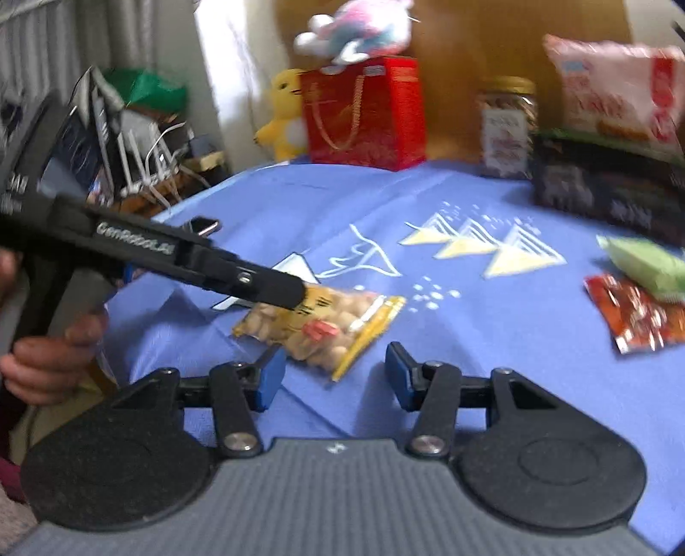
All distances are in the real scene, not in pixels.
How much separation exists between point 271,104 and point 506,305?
24.16 inches

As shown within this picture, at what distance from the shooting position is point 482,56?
393 mm

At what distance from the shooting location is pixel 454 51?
419 millimetres

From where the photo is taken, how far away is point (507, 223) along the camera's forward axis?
0.27m

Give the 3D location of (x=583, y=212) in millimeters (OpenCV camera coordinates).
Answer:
(259, -67, 256)

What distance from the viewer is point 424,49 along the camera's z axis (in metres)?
0.45

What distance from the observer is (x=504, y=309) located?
0.17 meters

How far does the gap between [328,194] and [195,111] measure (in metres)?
0.65

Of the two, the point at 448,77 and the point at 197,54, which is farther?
the point at 197,54

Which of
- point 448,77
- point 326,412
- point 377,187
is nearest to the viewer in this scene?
point 326,412

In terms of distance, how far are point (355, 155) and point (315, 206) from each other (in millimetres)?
213

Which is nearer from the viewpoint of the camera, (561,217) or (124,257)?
(124,257)

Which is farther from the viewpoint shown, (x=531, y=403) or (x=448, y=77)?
(x=448, y=77)

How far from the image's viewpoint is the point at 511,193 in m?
0.34

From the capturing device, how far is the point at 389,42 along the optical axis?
40.2 centimetres

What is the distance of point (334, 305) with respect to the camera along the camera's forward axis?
17.8cm

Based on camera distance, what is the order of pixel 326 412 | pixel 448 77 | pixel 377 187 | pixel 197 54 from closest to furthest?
pixel 326 412
pixel 377 187
pixel 448 77
pixel 197 54

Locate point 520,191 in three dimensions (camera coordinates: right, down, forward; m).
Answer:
(0.233, -0.108, 0.346)

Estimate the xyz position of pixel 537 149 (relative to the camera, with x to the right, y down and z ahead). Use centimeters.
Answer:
(21.6, -13.7, 27.2)

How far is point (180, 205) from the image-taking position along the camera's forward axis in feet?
1.68

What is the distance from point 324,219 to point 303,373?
0.663 ft

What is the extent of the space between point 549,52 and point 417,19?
0.24 metres

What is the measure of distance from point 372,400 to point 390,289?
0.296 feet
